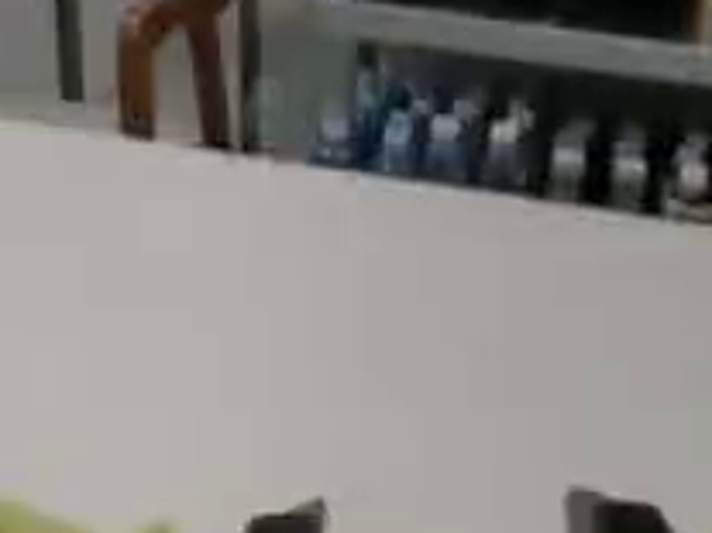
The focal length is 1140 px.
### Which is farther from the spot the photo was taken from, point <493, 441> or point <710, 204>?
That's point <710, 204>.

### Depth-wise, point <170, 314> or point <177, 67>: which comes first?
Point <170, 314>, it seems.

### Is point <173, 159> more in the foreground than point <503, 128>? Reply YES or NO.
YES

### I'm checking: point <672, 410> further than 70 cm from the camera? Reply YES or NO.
NO

